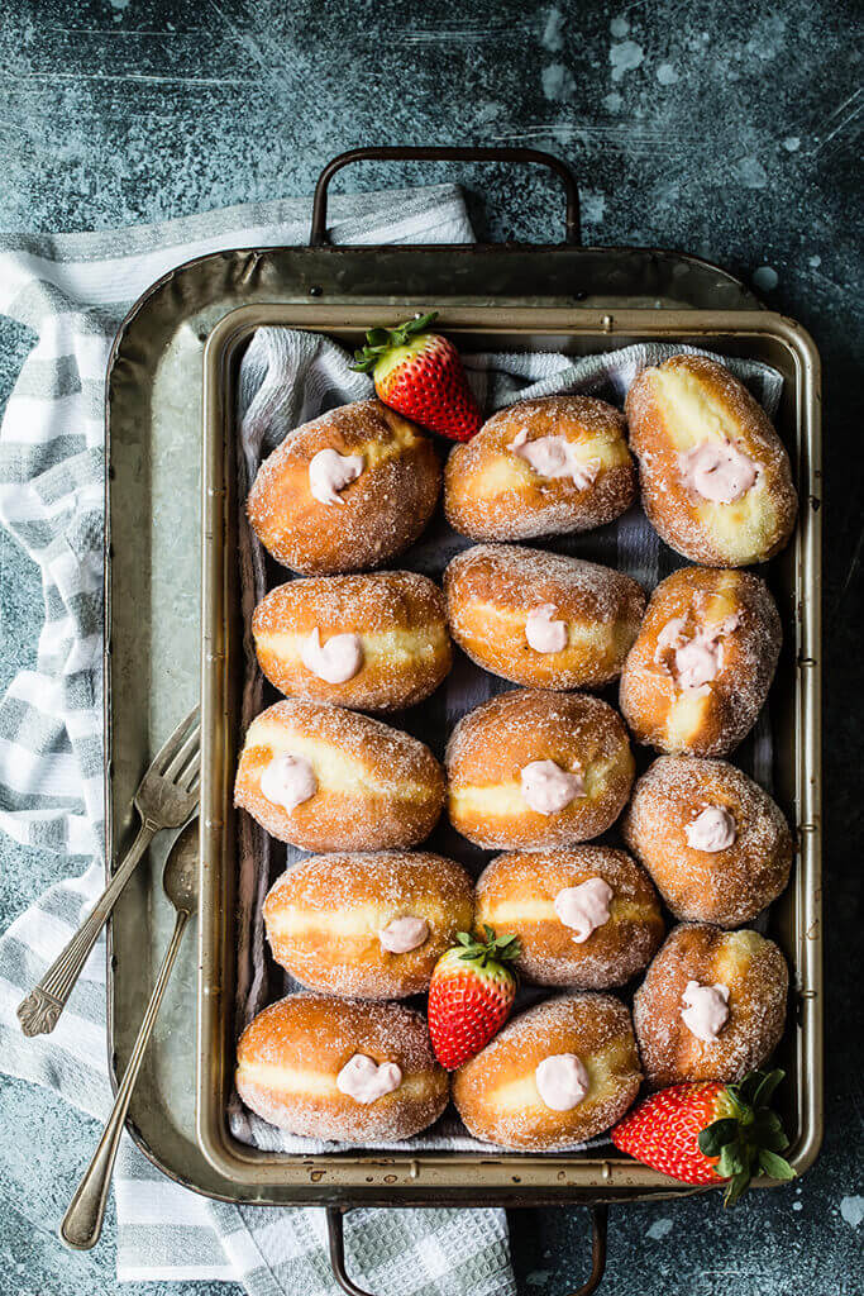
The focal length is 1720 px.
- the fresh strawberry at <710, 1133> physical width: 48 mm
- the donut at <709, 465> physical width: 59 mm
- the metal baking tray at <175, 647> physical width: 314 mm
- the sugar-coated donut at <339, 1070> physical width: 55 mm
